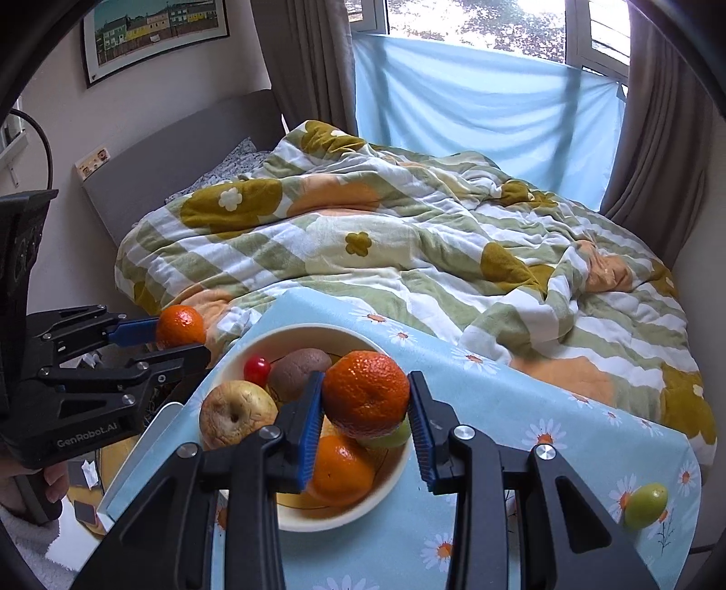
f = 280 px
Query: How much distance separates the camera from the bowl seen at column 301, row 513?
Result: It's 7.3 inches away.
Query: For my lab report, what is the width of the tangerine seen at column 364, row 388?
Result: Roughly 1.3 inches.
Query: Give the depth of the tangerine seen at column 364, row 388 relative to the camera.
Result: Close to 3.9 inches.
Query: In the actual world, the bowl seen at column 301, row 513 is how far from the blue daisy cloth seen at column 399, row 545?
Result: They're about 3.5 inches apart.
